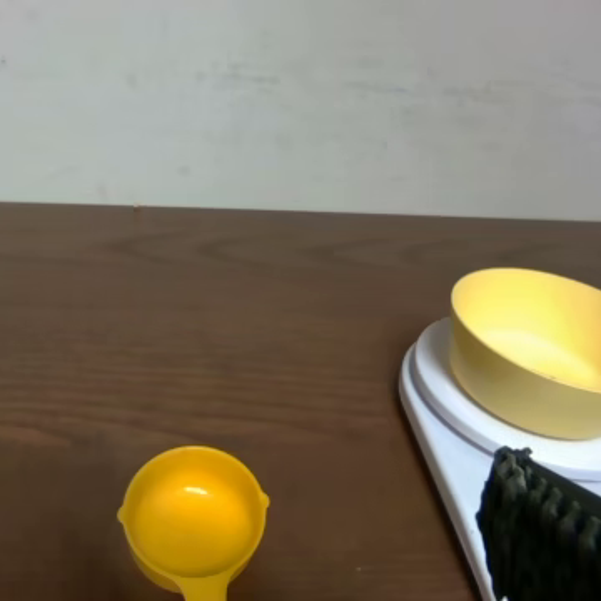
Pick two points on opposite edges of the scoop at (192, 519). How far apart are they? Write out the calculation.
Physical size ~ 6.4 cm
Endpoints: (129, 485), (253, 551)
Size in pixels = sqrt((253 - 129)**2 + (551 - 485)**2) = 140 px
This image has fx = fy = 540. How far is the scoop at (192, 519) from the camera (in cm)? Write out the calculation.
Distance from the camera = focal length * physical size / size in pixels = 540 * 6.4 / 140 = 24.7 cm
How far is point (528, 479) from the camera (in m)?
0.088
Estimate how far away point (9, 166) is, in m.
0.573
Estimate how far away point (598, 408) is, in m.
0.262
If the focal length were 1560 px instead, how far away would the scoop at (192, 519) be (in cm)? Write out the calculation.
Distance from the camera = focal length * physical size / size in pixels = 1560 * 6.4 / 140 = 71.3 cm
